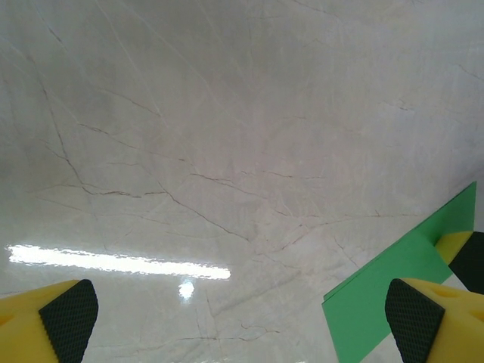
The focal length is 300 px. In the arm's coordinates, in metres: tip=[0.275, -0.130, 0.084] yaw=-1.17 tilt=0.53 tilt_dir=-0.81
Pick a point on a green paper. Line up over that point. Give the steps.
Green paper: pixel (353, 306)
Going straight down, the gripper lands at: (173, 220)
Error right in the image ≈ 0.145 m
Error up in the image ≈ -0.108 m
Image right, in the arm's axes = (cos(yaw), sin(yaw)) = (cos(-1.17), sin(-1.17)) = (0.390, -0.921)
Image up, in the arm's axes = (-sin(yaw), cos(yaw)) = (0.921, 0.390)
Move = error right × image right + error up × image up = 0.145 × (0.390, -0.921) + (-0.108) × (0.921, 0.390) = (-0.043, -0.176) m
Goal = tip + move = (0.275, -0.130) + (-0.043, -0.176) = (0.232, -0.306) m
Distance to move = √((-0.043)² + (-0.176)²) = 0.181 m
Lined up before moving (within 0.02 m)? 0.181 ≥ 0.02, so no
